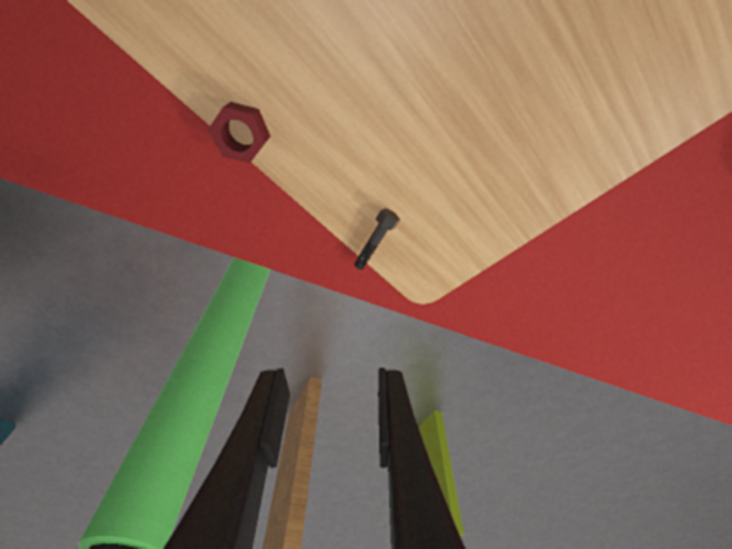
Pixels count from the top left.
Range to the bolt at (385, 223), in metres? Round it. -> 0.16 m
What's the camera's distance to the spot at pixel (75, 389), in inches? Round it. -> 57 in
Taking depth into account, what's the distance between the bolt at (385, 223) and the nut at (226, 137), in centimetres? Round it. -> 7 cm
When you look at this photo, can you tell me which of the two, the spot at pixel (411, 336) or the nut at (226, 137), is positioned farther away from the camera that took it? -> The spot at pixel (411, 336)
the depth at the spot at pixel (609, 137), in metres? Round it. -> 0.15 m
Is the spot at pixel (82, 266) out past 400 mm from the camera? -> Yes
